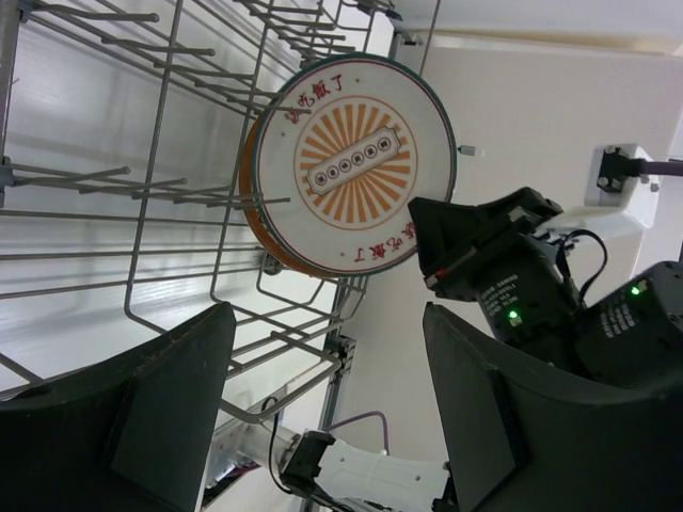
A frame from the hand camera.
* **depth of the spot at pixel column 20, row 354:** 31.1 centimeters.
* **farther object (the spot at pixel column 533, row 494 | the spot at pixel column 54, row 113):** The spot at pixel column 54, row 113.
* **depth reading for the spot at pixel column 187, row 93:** 38.9 centimeters.
